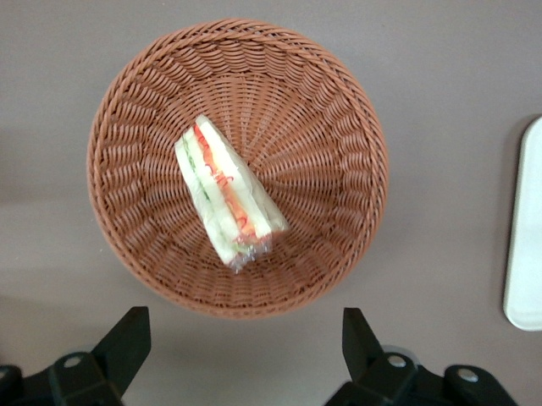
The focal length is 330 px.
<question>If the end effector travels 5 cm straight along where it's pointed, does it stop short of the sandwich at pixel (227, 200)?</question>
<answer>yes</answer>
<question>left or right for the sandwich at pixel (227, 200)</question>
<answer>left</answer>
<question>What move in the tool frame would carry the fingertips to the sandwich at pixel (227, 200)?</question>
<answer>2.5 cm left, then 4.0 cm up, then 11.8 cm forward</answer>
